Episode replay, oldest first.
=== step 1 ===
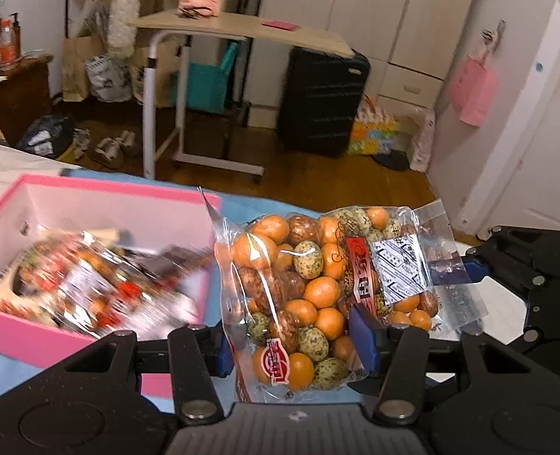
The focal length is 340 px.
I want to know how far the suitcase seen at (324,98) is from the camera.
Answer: approx. 1433mm
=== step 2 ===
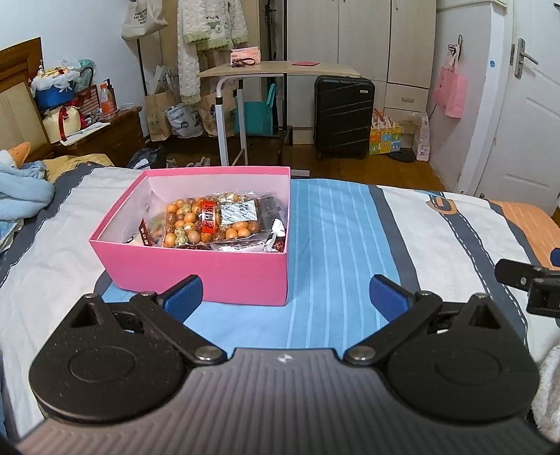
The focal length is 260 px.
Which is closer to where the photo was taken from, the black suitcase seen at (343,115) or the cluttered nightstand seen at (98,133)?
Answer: the cluttered nightstand
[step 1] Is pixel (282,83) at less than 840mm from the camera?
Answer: nope
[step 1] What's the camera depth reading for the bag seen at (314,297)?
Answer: approx. 157mm
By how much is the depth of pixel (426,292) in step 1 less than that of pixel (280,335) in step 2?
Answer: 132mm
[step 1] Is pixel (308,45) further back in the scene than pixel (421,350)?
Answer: yep
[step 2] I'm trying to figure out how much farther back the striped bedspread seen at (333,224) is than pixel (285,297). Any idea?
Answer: approx. 147mm
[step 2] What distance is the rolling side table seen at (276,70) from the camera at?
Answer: approx. 818mm
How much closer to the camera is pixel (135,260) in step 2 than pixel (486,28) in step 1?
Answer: 851mm
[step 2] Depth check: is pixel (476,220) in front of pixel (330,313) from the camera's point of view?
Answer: nope
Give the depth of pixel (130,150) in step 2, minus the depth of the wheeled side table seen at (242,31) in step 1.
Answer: 336mm
